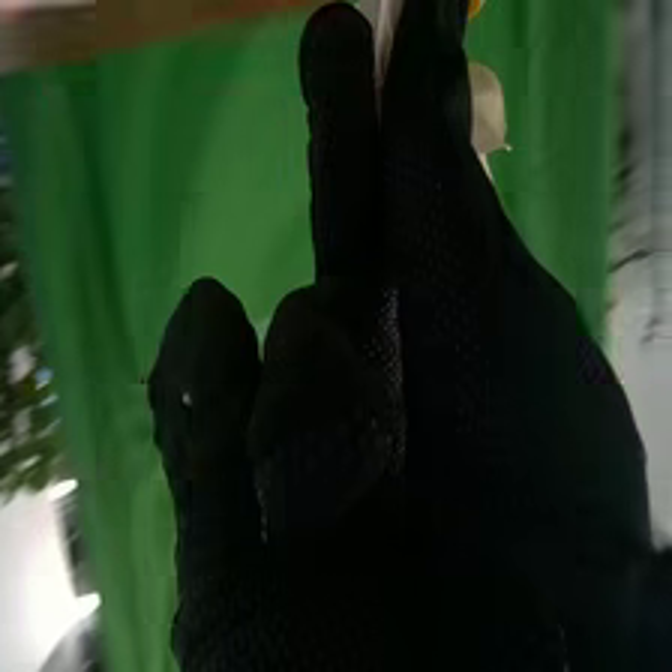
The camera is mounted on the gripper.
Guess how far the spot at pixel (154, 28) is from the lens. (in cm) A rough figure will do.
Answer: 30 cm
